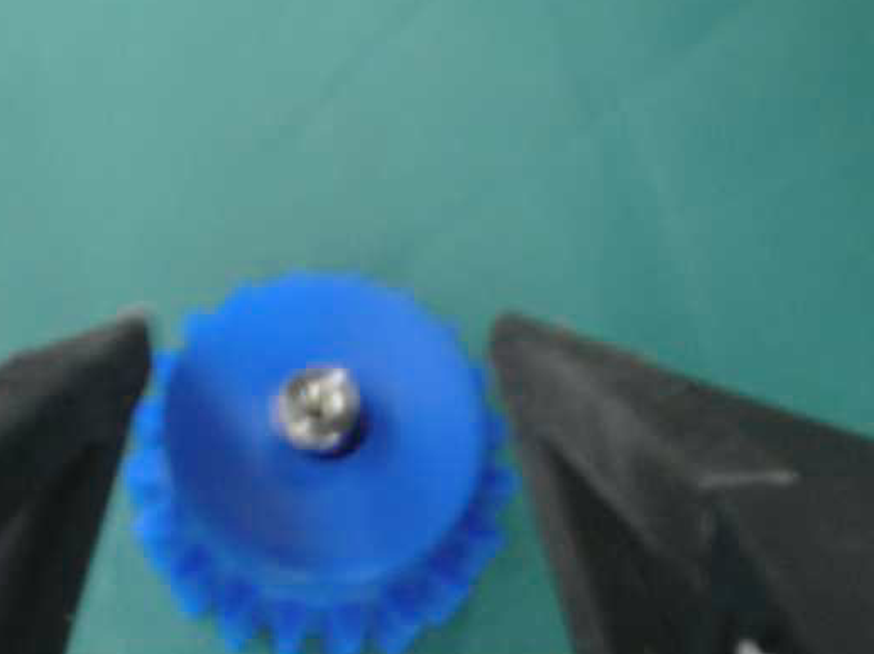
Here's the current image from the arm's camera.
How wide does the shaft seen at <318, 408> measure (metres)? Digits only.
0.013
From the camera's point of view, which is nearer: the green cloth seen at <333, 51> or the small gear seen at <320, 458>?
small gear
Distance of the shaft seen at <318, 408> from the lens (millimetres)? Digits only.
161
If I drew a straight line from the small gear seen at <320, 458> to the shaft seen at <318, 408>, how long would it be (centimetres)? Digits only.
0.8
